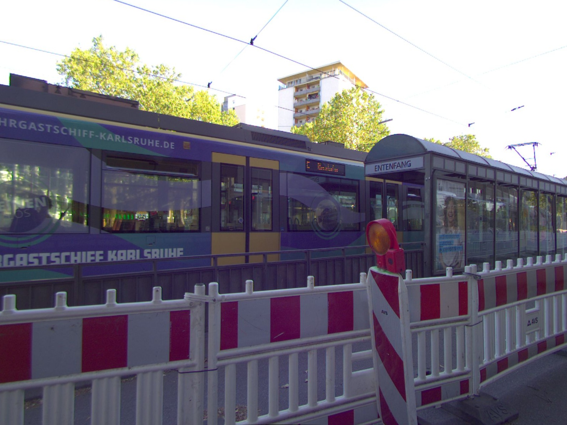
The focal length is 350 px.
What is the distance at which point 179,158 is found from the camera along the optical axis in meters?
6.16

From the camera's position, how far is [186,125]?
6427 mm

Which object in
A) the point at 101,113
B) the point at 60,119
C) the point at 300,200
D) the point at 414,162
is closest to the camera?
the point at 60,119

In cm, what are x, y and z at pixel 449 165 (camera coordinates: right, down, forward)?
(343, -93, 722)

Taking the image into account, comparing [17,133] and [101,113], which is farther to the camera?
[101,113]

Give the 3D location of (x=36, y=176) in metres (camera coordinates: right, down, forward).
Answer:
(-3.50, -0.49, 4.93)

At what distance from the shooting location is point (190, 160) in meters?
6.26

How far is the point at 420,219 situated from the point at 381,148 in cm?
175

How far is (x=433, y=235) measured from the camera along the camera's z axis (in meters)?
6.80

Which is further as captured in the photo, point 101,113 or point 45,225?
point 101,113

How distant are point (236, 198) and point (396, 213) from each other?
196 inches

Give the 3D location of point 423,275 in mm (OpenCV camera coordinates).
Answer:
(2680, 1155, 6671)

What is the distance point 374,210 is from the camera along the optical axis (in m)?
9.11

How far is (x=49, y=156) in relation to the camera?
5036 millimetres

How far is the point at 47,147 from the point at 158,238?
6.66ft

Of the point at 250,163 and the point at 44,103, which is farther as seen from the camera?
the point at 250,163

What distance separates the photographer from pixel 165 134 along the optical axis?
603 centimetres

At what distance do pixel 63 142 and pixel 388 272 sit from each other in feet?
18.0

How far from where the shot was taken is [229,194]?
6684 mm

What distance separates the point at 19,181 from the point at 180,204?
229cm

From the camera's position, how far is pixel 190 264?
6.16 meters

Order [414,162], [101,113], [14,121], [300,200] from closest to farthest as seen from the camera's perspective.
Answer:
[14,121] < [101,113] < [414,162] < [300,200]

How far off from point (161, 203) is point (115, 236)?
896 millimetres
